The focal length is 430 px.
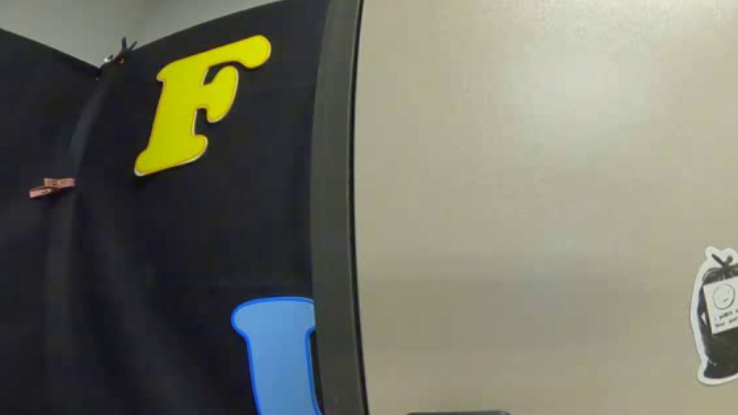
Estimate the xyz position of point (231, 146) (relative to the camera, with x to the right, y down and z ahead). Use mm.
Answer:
(-232, -128, 701)

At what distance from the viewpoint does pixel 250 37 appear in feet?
2.547

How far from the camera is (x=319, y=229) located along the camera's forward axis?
0.153m

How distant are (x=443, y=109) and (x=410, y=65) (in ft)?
0.091

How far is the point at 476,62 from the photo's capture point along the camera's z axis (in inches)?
6.16

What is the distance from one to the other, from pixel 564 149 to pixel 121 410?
2.646 ft

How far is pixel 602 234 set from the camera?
0.417ft

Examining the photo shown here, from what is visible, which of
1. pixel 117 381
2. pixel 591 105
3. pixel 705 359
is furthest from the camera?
pixel 117 381

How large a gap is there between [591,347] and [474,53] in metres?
0.133

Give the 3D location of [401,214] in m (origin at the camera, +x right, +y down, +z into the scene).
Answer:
(0.011, 0.003, 0.146)

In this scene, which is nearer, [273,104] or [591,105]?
[591,105]

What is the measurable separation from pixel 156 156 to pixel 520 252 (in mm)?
768

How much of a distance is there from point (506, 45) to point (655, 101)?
0.062 m

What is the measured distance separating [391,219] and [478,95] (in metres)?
0.062

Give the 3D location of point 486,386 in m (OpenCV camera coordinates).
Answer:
(0.037, 0.066, 0.123)

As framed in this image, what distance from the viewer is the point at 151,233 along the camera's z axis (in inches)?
27.43

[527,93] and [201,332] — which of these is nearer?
[527,93]

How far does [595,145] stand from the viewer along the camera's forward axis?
13.6 centimetres

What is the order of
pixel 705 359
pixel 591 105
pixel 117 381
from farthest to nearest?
pixel 117 381, pixel 591 105, pixel 705 359

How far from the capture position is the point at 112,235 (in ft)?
2.331

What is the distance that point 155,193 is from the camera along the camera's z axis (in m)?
0.717

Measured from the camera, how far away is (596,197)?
0.429ft

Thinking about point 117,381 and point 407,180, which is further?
point 117,381
